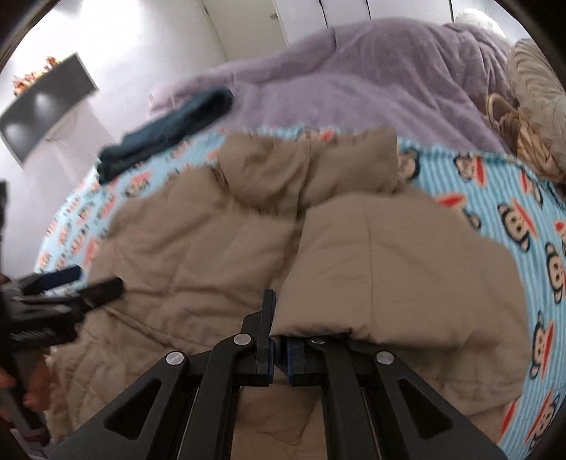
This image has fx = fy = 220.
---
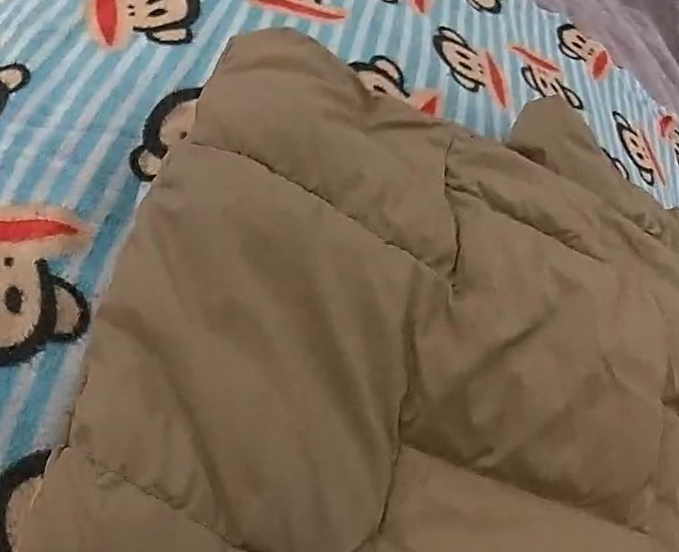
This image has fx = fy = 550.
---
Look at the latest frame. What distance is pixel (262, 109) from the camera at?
Approx. 0.20 meters.
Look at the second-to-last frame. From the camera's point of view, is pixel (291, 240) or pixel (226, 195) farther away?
Pixel (226, 195).
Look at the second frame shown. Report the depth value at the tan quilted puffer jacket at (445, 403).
Approx. 0.18 meters.
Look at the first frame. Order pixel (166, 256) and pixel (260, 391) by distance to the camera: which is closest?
Pixel (260, 391).
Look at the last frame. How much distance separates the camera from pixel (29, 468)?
Approx. 0.16 meters.
